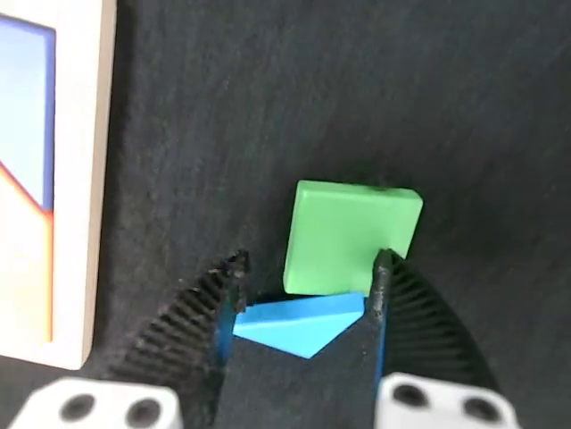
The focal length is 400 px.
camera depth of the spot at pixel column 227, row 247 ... 127 millimetres
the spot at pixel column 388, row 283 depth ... 108 millimetres
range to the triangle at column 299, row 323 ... 129 millimetres
